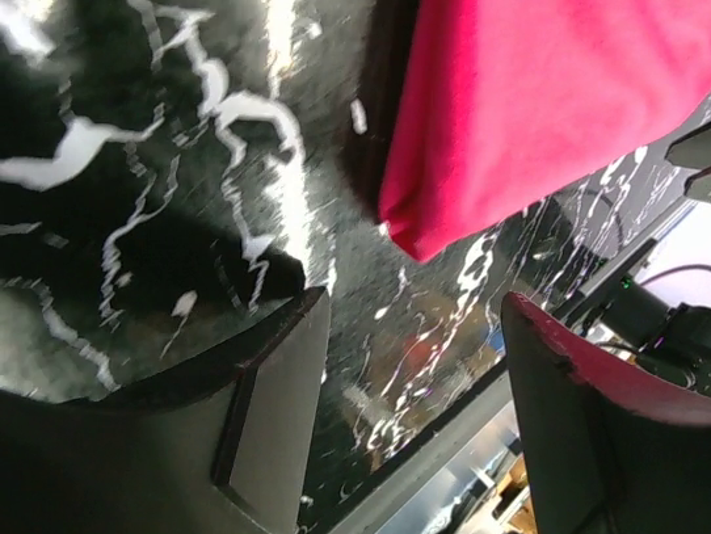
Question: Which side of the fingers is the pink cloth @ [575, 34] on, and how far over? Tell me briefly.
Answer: Best guess: 4.5 centimetres right.

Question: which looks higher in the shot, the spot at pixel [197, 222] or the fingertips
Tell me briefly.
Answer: In the shot, the spot at pixel [197, 222] appears higher than the fingertips.

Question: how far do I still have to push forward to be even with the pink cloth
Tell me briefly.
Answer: That'd be 5.6 centimetres.

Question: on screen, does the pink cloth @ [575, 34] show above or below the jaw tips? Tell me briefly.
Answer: The pink cloth @ [575, 34] appears above the jaw tips in the picture.

